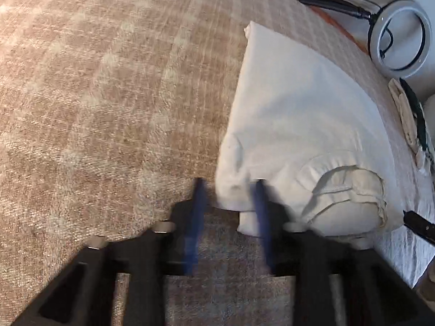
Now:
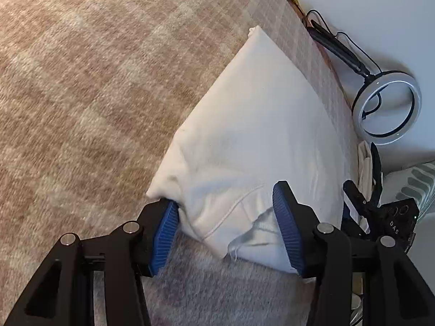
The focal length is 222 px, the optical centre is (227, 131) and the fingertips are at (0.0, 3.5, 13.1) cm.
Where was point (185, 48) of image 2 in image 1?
[197, 78]
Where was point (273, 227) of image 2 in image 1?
[337, 188]
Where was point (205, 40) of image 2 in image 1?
[211, 61]
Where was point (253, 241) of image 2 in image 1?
[320, 206]
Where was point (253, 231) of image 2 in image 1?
[316, 198]
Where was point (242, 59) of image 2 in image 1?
[250, 61]
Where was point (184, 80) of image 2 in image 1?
[209, 108]
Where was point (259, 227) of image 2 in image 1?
[321, 192]
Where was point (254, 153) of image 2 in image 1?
[292, 138]
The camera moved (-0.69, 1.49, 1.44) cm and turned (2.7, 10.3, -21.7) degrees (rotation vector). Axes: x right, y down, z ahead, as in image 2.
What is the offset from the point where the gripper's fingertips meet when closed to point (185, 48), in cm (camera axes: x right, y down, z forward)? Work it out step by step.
Match in image 1: (197, 78)
Lens distortion: too large to triangulate
Depth by eye ≈ 14.4 cm
Right of the camera ≈ -2.9 cm
Down from the camera ≈ -5.8 cm
Offset = (right, down, depth) − fingertips = (-2.9, -5.8, 14.4) − (0.0, 3.5, 13.1) = (-2.9, -9.3, 1.3) cm
Is that point where the fingertips would close? no
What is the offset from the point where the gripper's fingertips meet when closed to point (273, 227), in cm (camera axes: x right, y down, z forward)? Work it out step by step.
Match in image 1: (337, 188)
Lens distortion: too large to triangulate
Depth by eye ≈ 15.9 cm
Right of the camera ≈ 3.6 cm
Down from the camera ≈ 7.5 cm
Offset = (right, down, depth) − fingertips = (3.6, 7.5, 15.9) − (0.0, 3.5, 13.1) = (3.6, 4.0, 2.8) cm
Is that point where the fingertips would close? no
